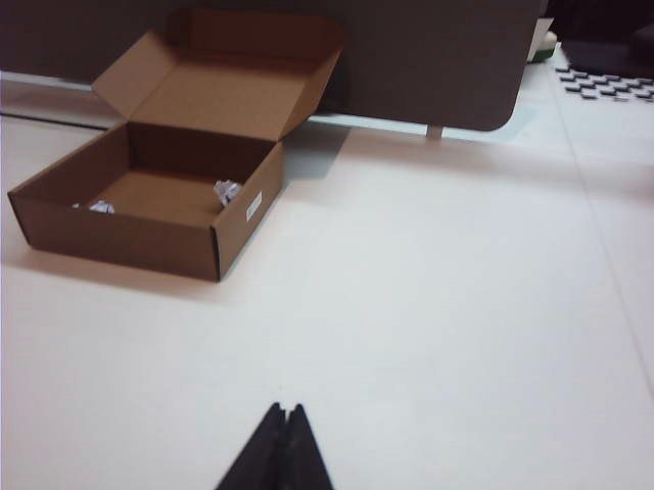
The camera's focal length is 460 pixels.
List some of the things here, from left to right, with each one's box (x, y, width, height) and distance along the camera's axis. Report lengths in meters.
brown cardboard box: [9, 9, 334, 272], 0.566 m
black and white checkerboard: [555, 67, 99, 36], 0.942 m

